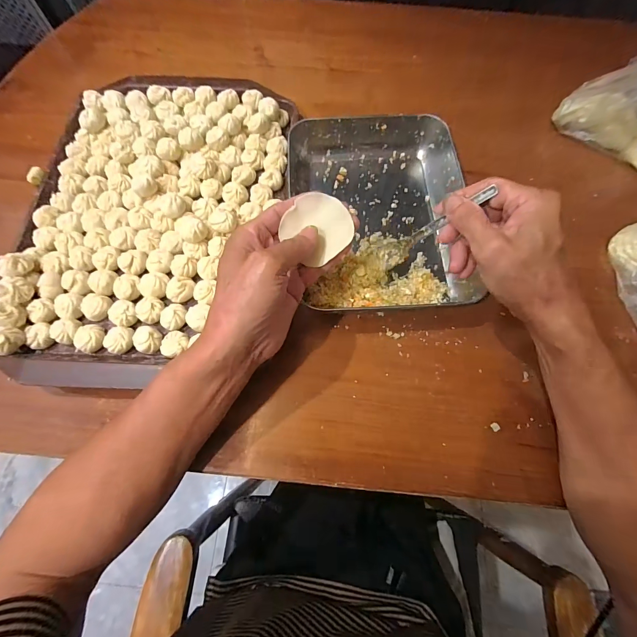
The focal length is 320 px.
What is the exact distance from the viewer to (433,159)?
418 mm

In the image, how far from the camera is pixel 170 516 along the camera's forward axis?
1.00 metres

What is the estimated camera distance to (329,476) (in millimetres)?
306

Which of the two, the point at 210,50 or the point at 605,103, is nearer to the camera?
the point at 605,103

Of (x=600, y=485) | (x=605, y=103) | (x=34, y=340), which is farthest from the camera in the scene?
(x=605, y=103)

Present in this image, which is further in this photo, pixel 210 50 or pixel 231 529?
pixel 231 529

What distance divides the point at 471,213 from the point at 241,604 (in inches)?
18.01

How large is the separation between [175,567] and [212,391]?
325 mm

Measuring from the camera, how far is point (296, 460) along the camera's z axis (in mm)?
310

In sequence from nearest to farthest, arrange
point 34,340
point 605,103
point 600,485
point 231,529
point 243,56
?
point 600,485 < point 34,340 < point 605,103 < point 243,56 < point 231,529

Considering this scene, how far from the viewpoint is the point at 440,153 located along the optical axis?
0.41 m

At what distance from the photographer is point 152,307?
0.34 meters

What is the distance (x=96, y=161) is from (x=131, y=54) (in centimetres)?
22.8

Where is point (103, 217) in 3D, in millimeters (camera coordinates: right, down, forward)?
(-249, -118, 380)

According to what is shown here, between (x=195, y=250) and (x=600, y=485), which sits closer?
(x=600, y=485)

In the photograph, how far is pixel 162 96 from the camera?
0.43 meters

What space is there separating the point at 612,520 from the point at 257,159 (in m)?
0.50

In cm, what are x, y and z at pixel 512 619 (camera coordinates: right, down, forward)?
(57.3, 88.5, 94.6)

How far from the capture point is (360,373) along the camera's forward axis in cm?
33.5

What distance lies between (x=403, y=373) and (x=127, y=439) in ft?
0.83

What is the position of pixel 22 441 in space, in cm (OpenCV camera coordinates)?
(-28.5, 11.9, 31.5)

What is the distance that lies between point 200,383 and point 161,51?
0.56m

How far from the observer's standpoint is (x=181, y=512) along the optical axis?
102.3 centimetres
